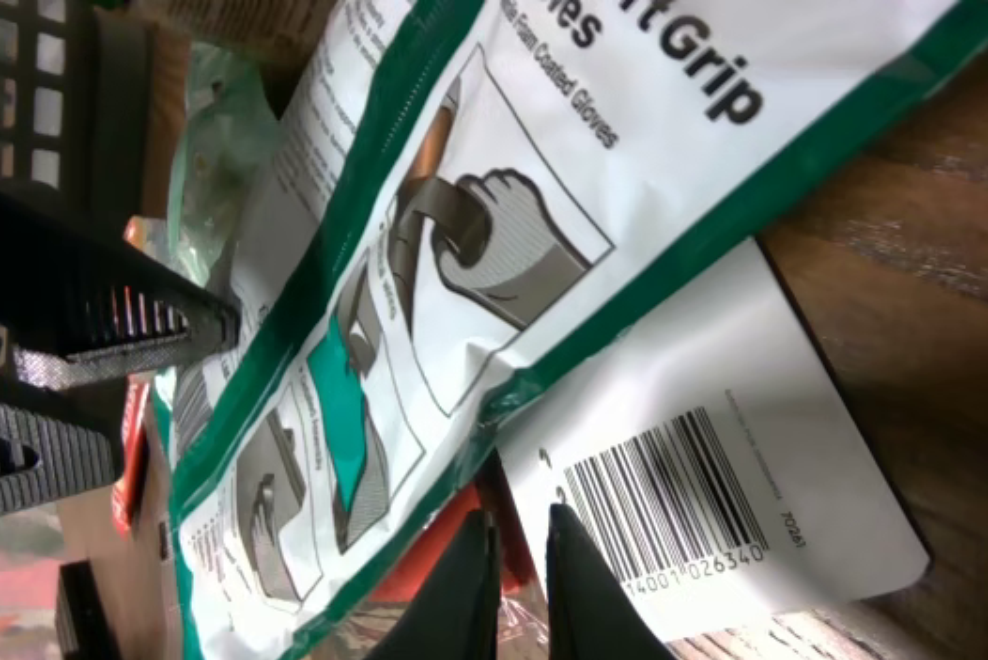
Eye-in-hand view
What is the lateral distance, with direction, from the gripper tips to the barcode at 658,499?
[A] 28mm to the left
[B] 28mm to the right
[B] 28mm to the right
Could you tell me how far to the left or right the green packet at 592,132 is from the fingers in millimeters?
14mm to the right
how far forward along the gripper's pointing direction is the barcode at 658,499 relative to the finger tips
[A] 32mm
[B] 19mm
[B] 19mm
In this camera frame, is the green packet at 592,132 above or below where the gripper is pointing, i.e. should it move up or down?
[A] up
[B] down
[A] up
